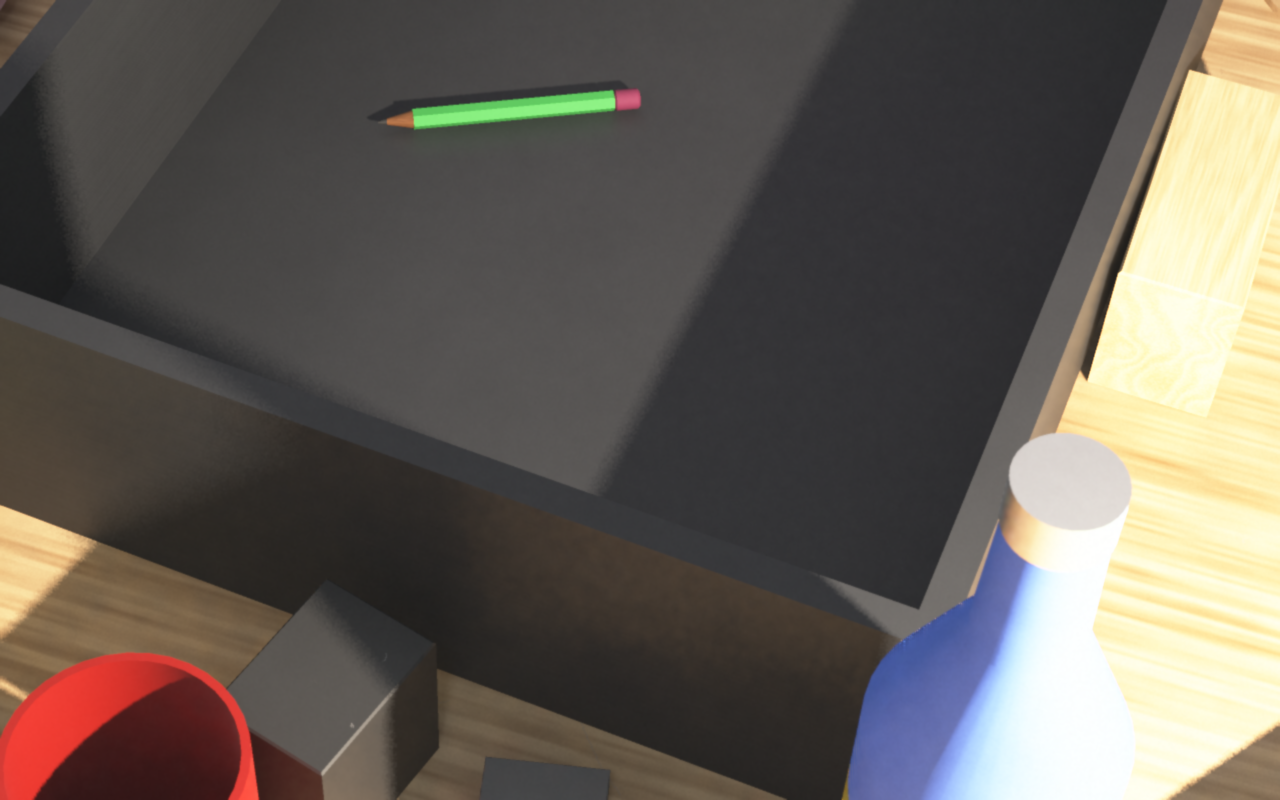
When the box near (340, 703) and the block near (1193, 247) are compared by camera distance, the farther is the block.
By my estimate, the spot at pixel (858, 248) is 108 cm from the camera.
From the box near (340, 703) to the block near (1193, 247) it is 38 cm.
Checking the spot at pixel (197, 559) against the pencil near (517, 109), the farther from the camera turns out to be the pencil near (517, 109).
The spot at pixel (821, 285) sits 106 cm from the camera.
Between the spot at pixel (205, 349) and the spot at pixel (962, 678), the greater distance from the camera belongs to the spot at pixel (205, 349).
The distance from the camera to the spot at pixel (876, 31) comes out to 116 cm.
